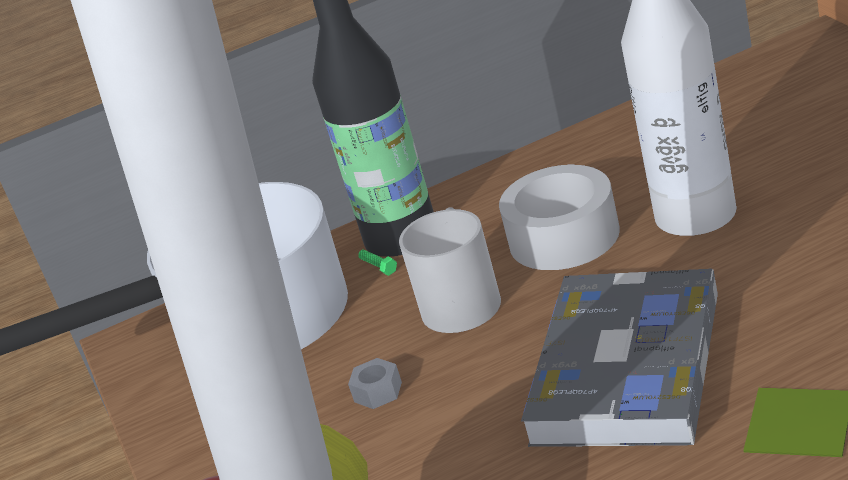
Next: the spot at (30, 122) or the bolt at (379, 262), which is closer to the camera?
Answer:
The bolt at (379, 262)
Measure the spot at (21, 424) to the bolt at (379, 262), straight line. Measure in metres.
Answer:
1.77m
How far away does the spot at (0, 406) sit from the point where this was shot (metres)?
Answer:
3.05m
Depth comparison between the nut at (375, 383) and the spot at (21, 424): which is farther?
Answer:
The spot at (21, 424)
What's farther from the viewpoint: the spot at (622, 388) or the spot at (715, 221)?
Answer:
The spot at (715, 221)
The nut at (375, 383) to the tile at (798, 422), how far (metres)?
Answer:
0.35m
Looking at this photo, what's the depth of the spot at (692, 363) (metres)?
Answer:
1.16m
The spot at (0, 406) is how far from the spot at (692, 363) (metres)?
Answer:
2.19m
